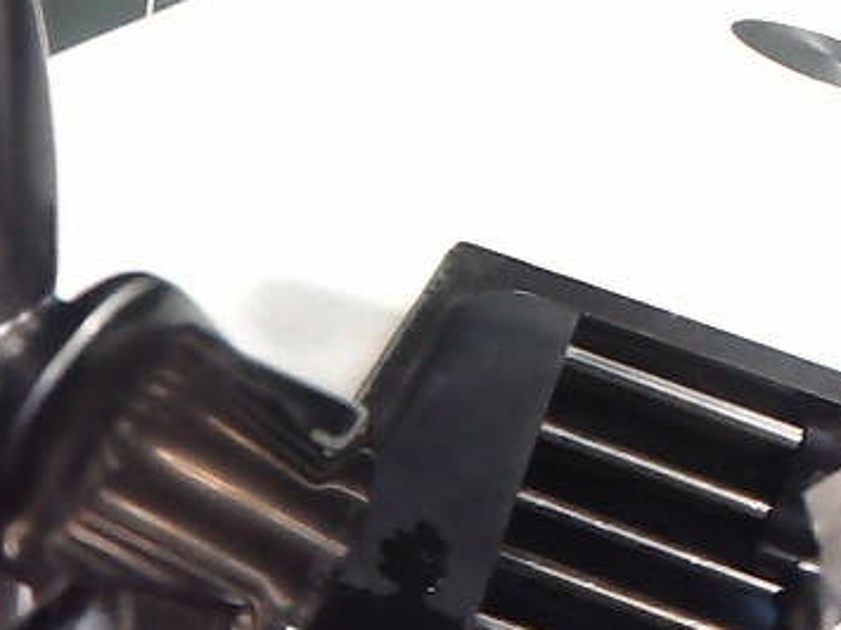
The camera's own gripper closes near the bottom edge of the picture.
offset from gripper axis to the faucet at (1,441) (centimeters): left by 6.7; down by 2.3
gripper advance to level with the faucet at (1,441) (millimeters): 47
